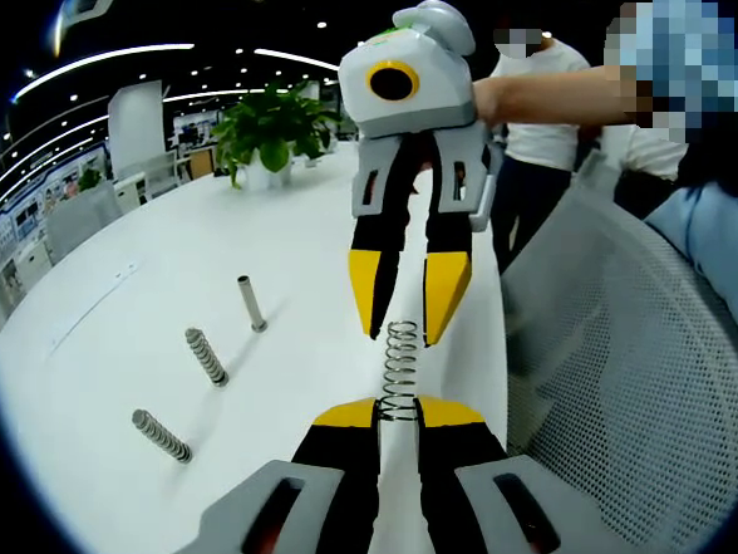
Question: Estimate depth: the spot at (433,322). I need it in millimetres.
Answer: 127 mm

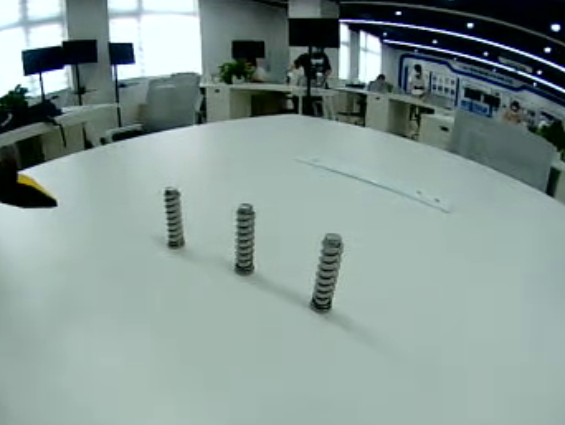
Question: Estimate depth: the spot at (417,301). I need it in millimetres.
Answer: 277 mm

